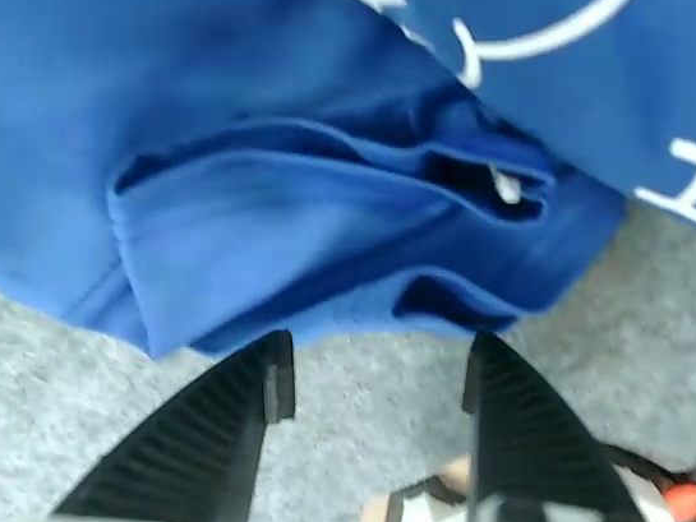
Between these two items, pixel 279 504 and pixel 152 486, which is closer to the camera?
pixel 152 486

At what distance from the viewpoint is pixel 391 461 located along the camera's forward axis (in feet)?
0.69

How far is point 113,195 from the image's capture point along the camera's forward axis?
0.13 metres

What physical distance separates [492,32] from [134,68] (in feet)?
0.24

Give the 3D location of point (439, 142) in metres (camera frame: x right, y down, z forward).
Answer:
(0.022, -0.029, 0.141)

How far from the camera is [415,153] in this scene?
0.465ft

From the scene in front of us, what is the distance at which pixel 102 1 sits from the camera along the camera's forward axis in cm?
11.2

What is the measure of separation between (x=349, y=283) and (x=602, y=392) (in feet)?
0.36

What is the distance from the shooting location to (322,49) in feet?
0.43

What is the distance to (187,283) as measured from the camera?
0.494 ft

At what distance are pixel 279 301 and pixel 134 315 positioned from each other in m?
0.04

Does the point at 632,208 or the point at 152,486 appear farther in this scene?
the point at 632,208

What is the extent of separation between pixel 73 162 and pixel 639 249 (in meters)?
0.16

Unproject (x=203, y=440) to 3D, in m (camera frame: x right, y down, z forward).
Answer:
(-0.024, 0.030, 0.096)

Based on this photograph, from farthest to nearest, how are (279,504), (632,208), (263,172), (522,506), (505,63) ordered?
(279,504), (632,208), (263,172), (505,63), (522,506)

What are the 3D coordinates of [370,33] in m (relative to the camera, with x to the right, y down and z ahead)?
(0.005, -0.052, 0.132)

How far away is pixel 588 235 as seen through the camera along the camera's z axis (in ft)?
0.53

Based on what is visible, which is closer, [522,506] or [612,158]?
[522,506]

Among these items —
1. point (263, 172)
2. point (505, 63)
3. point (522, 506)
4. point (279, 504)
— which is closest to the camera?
point (522, 506)

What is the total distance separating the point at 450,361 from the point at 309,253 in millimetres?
69

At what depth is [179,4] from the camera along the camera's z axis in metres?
0.12

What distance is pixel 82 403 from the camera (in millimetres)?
186

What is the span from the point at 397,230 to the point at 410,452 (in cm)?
9.4
